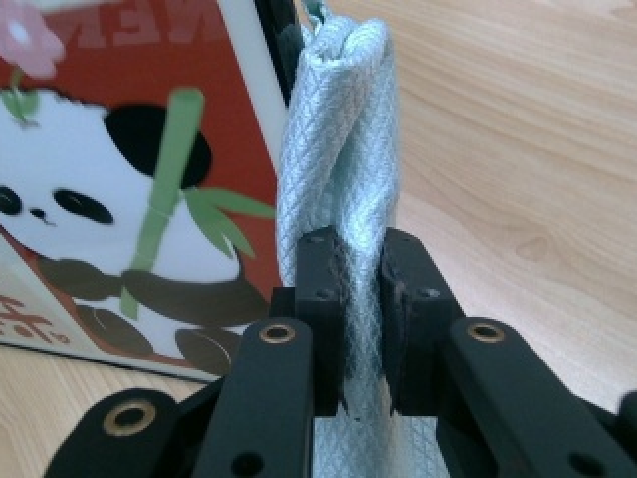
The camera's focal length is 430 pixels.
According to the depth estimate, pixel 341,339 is 7.8 cm from the camera.
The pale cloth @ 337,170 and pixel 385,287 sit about 3.1 cm from each other.
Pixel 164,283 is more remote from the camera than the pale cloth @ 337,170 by 6.7 cm.
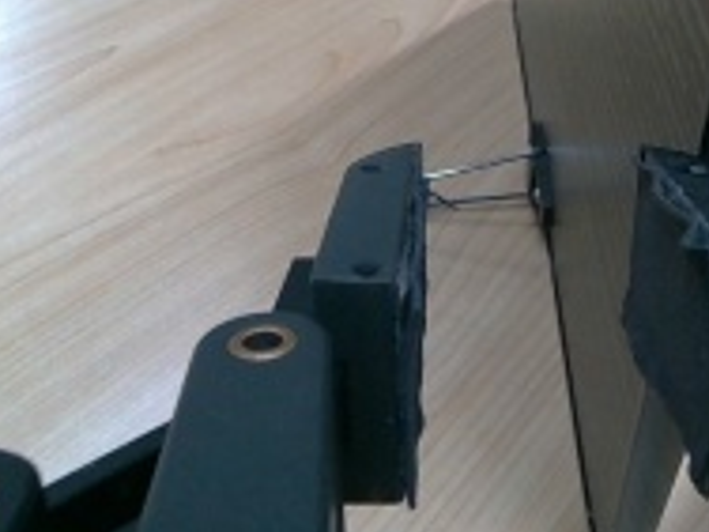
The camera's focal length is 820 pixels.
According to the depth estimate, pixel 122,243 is 29.9 cm from the camera.
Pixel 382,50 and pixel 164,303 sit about 16.5 cm from each other.
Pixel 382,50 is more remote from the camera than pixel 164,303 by 9.2 cm.
